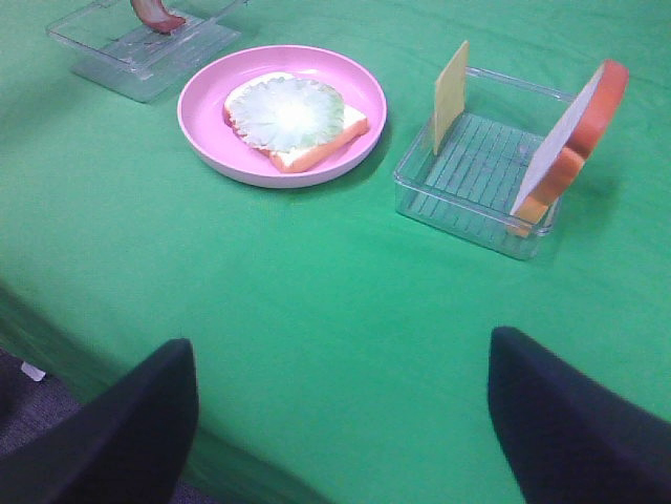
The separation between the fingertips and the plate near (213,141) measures 42.7 centimetres.
